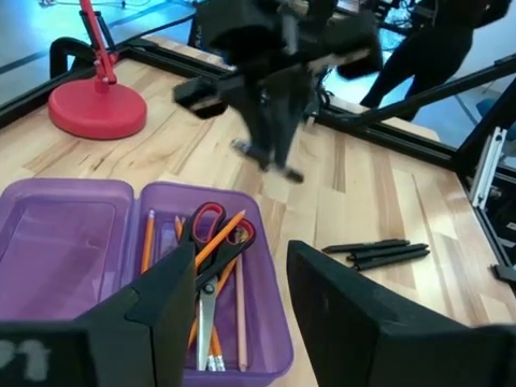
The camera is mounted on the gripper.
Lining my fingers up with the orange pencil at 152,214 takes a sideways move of 8 cm to the left.
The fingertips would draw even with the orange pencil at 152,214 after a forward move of 28 cm.
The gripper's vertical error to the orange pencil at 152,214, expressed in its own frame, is 10 cm down.
